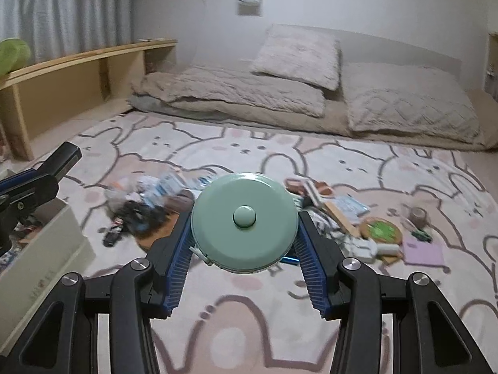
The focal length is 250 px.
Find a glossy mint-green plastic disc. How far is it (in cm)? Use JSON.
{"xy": [244, 217], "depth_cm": 10.5}
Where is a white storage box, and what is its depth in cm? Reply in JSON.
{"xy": [60, 248], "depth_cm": 27.0}
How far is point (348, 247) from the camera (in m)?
0.381
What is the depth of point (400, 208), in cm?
49.0
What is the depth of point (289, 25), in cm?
115.2
